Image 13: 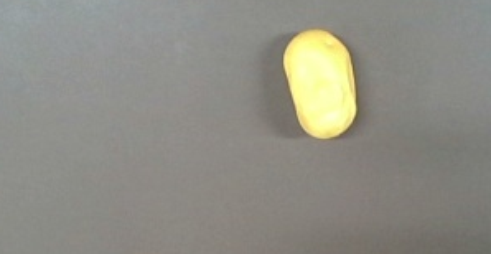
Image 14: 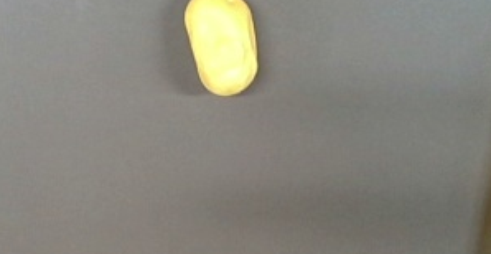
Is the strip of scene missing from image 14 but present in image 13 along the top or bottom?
Top.
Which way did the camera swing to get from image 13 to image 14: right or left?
Right.
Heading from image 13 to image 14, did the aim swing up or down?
Down.
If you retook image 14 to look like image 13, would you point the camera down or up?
Up.
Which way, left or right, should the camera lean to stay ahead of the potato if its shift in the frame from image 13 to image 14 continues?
Left.
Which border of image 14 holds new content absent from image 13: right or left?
Right.
